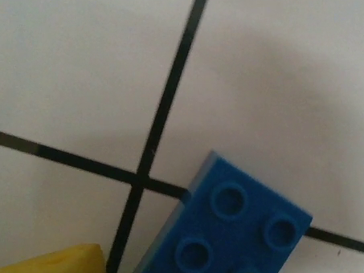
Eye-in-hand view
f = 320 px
(1) Say how far the tool tip is from the blue brick @ (216,263). Answer in cm.
Solution: approximately 0.9 cm
